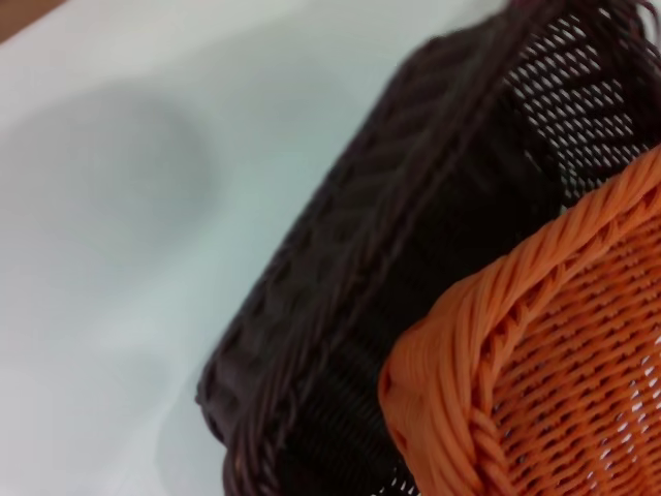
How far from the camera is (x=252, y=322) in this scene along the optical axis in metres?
0.280

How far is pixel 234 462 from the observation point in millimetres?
202

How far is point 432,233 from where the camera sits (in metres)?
0.361

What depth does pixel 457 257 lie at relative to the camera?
1.227 ft

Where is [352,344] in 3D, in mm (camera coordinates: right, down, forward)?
(8, 51, 335)

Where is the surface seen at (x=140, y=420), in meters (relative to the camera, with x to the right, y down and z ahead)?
(-0.088, 0.076, 0.282)

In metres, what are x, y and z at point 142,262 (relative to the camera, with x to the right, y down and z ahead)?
(-0.086, 0.006, 0.275)

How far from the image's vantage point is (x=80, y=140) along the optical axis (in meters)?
0.255

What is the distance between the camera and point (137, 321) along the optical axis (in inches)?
10.90

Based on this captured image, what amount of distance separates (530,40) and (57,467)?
26.7cm

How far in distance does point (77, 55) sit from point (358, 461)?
243 millimetres

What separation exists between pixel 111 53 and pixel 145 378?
140 millimetres

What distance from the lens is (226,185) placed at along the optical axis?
0.295 m

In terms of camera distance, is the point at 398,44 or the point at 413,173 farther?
the point at 398,44

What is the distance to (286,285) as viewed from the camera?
279 millimetres

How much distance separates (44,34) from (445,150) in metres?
0.161

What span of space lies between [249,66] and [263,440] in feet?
0.574

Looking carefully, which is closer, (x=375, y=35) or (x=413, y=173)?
(x=413, y=173)

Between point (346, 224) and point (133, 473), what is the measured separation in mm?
147

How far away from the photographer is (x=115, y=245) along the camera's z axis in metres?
0.268
